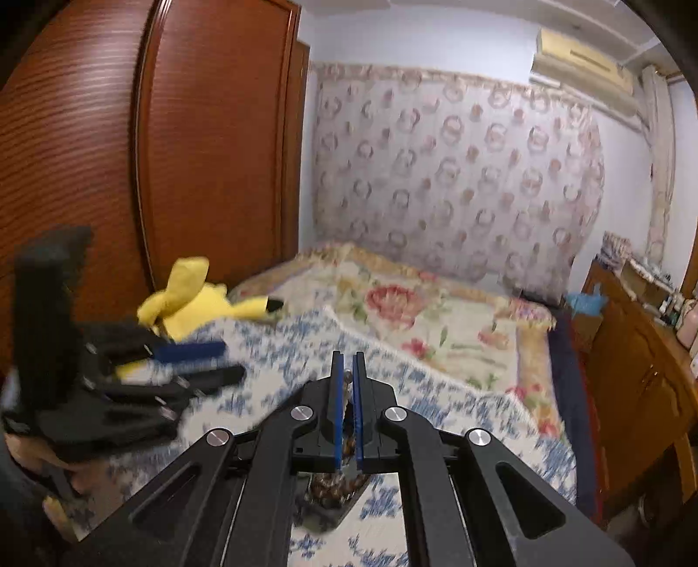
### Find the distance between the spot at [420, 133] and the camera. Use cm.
165.8 centimetres

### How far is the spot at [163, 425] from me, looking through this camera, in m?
0.098 metres

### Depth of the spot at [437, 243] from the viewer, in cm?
196.8 centimetres

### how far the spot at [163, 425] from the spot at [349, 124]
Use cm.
223.9 centimetres

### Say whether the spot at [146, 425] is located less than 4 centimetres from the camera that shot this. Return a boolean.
False

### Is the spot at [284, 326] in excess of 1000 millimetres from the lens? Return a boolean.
False

